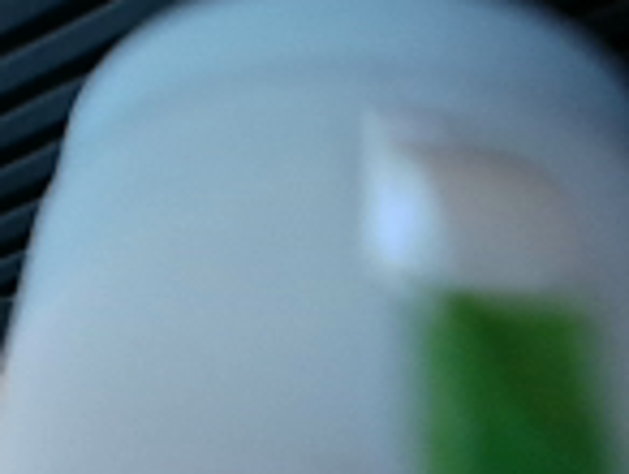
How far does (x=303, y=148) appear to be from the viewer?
113 mm

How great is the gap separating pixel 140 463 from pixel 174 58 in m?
0.039

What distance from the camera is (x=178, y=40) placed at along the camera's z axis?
0.401 feet

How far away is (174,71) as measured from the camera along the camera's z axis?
12.1cm

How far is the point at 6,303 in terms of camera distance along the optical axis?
167 mm

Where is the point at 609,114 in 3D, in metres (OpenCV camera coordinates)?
(0.028, -0.012, 0.126)

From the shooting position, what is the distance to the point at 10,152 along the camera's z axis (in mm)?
142

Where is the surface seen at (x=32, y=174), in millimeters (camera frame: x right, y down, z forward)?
(-31, -7, 145)

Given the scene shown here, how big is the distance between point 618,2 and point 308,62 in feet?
0.096

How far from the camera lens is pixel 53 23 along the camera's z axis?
12.6 cm

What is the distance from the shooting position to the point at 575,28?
0.124 meters

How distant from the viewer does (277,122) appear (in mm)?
115

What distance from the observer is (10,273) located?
161 mm

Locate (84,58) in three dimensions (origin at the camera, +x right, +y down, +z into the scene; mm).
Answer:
(-23, -18, 129)
